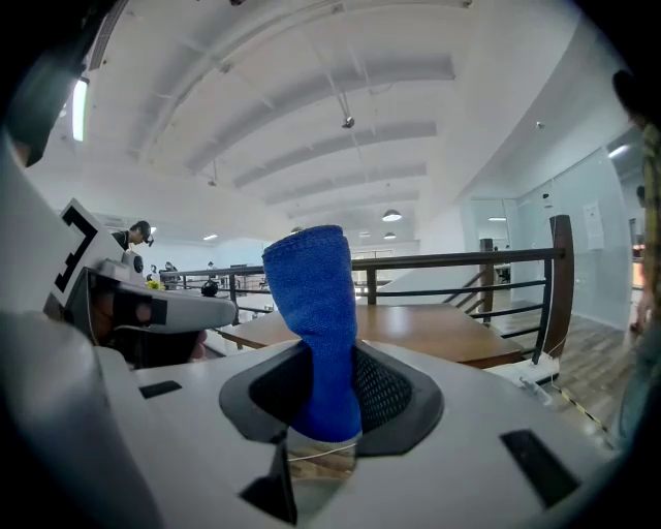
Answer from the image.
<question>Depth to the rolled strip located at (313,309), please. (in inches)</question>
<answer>3.5 inches</answer>
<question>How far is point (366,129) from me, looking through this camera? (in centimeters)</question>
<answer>270.2 centimeters</answer>
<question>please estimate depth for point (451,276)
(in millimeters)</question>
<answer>1959 millimeters</answer>
